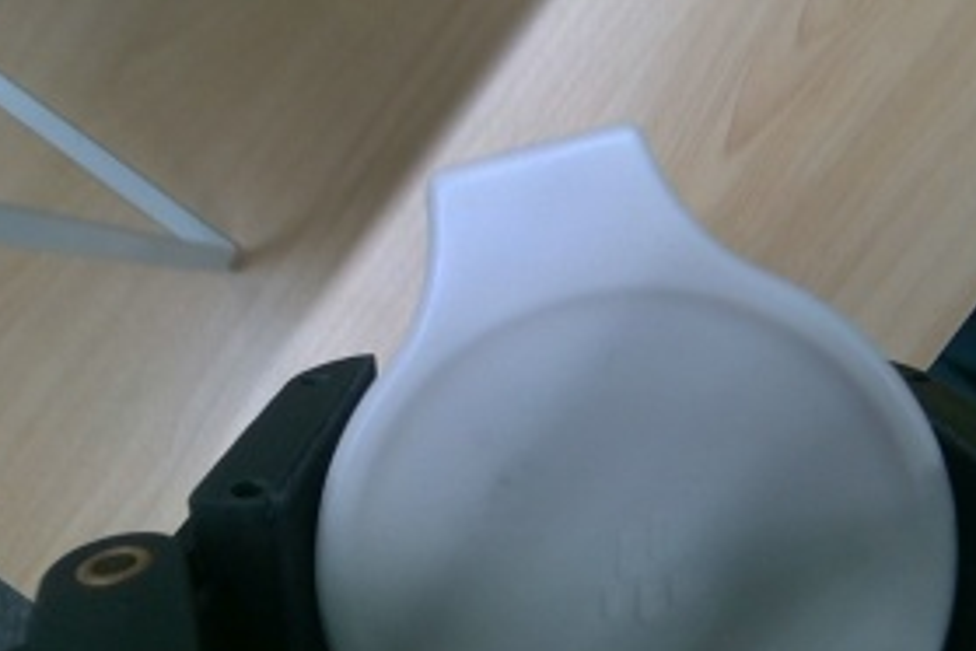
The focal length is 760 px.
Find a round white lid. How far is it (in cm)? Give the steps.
Pixel: (641, 544)
Endpoints: (337, 454), (935, 454)
Span in the image = 935 - 337 = 598 px
Real span ≈ 5.9 cm
Depth = focal length * real span / span in the image = 760 * 5.9 / 598 = 7.5 cm
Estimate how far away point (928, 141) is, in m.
0.347
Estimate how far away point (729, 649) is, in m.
0.074
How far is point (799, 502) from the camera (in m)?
0.074
